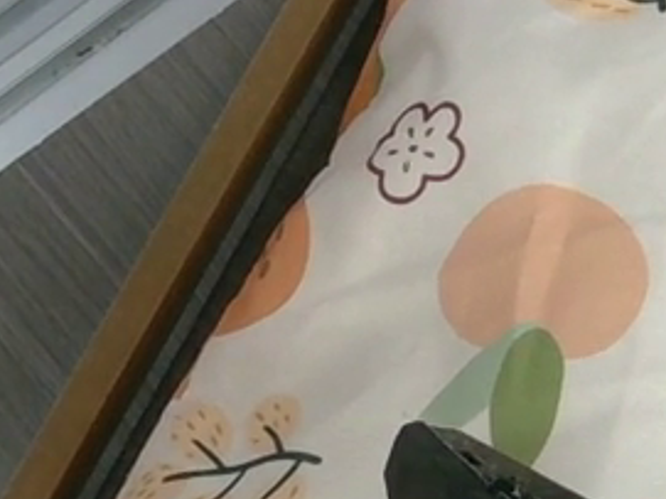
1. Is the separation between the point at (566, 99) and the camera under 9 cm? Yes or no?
no
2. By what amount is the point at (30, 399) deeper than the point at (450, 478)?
19.5 cm
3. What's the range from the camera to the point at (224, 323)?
22.2 cm
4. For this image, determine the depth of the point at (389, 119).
22.2 cm
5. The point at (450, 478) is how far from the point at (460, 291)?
7.5 cm
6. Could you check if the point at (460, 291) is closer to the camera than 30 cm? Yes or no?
yes
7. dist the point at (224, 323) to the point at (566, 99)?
7.8 cm
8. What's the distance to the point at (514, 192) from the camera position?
20.4 cm
